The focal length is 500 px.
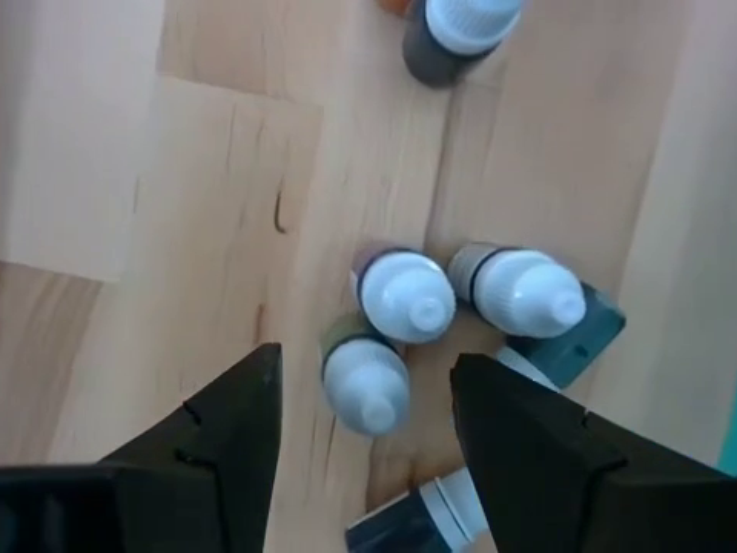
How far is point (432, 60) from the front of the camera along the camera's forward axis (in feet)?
0.38

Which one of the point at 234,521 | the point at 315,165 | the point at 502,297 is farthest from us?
the point at 315,165

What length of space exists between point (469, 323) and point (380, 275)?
48mm

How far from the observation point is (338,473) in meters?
0.14

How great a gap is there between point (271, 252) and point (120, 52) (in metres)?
0.06

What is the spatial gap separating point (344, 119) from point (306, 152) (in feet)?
0.04

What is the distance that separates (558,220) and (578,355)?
37mm

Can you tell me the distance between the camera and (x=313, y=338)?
13.2 cm

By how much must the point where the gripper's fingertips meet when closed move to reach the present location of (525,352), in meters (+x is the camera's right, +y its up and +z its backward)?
(0.037, 0.002, -0.014)

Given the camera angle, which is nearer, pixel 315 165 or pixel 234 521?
pixel 234 521

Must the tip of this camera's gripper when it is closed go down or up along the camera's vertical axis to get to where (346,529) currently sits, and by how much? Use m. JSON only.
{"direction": "down", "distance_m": 0.047}

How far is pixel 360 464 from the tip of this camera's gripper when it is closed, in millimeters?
42

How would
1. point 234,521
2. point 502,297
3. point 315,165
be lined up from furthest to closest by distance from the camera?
point 315,165
point 502,297
point 234,521

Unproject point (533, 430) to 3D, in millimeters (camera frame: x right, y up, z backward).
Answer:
(24, -23, -74)

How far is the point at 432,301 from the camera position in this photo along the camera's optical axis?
0.300 feet

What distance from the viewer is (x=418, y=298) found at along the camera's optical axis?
91 millimetres

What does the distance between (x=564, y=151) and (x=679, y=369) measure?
69mm

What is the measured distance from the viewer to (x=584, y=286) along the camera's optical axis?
0.12 metres

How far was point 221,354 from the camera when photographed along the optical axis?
0.426 ft

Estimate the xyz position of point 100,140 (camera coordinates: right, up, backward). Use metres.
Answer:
(-0.068, 0.035, -0.121)

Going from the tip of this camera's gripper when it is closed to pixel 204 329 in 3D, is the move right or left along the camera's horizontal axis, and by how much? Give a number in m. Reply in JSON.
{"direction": "left", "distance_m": 0.045}

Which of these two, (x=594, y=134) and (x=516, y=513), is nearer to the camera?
(x=516, y=513)

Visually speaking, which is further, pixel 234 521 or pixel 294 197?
pixel 294 197

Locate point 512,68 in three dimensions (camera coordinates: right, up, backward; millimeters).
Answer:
(36, 53, -131)

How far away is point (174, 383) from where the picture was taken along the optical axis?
0.424ft

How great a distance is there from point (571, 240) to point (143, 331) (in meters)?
0.12

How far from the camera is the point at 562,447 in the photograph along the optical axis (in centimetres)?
6.7
